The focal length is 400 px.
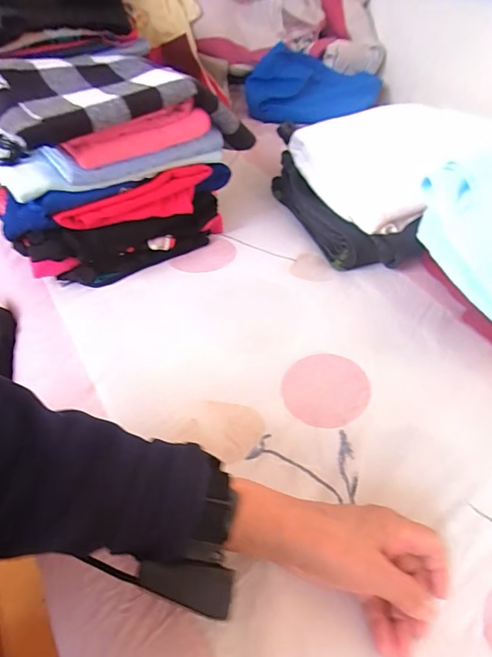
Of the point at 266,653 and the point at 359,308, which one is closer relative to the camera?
the point at 266,653

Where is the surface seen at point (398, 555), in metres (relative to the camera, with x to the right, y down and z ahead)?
(0.122, 0.182, 0.319)

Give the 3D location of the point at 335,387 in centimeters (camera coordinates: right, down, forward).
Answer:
(10.1, 6.6, 45.1)

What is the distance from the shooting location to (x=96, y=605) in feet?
1.08

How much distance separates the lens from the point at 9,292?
587 mm

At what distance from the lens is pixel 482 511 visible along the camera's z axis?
36.8 cm

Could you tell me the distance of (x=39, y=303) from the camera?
1.789 ft

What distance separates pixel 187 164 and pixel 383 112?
0.38 metres

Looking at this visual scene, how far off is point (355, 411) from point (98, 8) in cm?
60.6

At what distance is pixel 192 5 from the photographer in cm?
79.6

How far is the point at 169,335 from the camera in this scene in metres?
0.50

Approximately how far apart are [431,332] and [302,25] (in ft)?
2.87

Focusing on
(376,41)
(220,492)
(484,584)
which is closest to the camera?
(220,492)

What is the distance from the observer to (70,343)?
19.43 inches

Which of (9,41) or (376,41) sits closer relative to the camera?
(9,41)

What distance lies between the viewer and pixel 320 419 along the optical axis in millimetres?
423

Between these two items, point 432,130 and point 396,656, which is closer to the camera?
point 396,656

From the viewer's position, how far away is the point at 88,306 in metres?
0.53

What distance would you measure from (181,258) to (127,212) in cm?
10.7

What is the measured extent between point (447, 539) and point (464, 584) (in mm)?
34

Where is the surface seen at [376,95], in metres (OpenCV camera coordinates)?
(0.353, -0.629, 1.075)

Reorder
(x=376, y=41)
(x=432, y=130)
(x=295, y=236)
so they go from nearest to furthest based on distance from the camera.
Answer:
(x=295, y=236) → (x=432, y=130) → (x=376, y=41)
